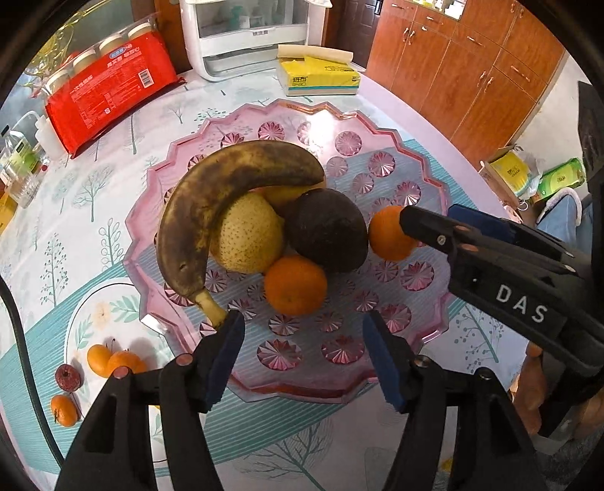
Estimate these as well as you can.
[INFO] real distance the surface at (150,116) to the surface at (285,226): 0.394 m
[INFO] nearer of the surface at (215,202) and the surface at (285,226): the surface at (215,202)
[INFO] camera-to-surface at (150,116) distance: 0.311 m
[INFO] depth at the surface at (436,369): 0.067 m
